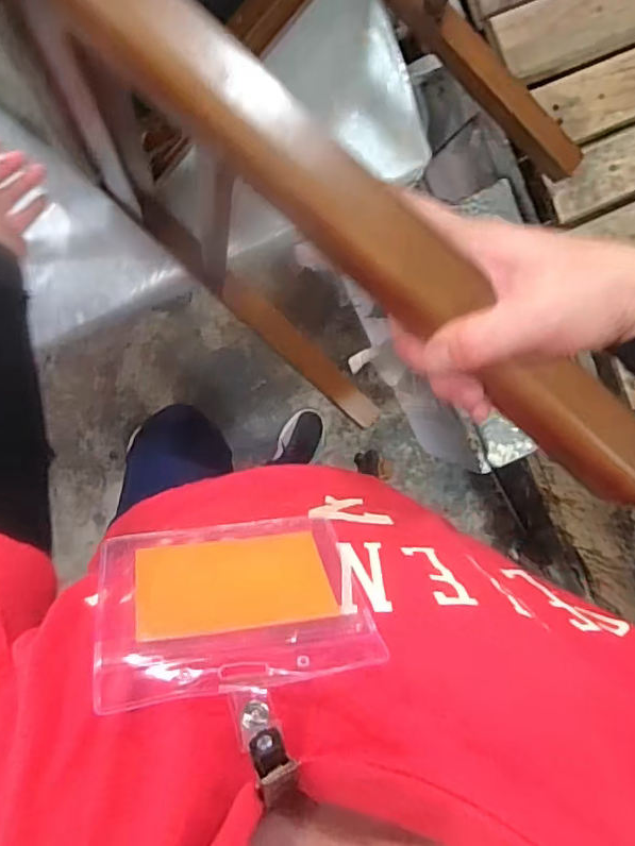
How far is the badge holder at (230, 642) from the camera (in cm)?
22.5
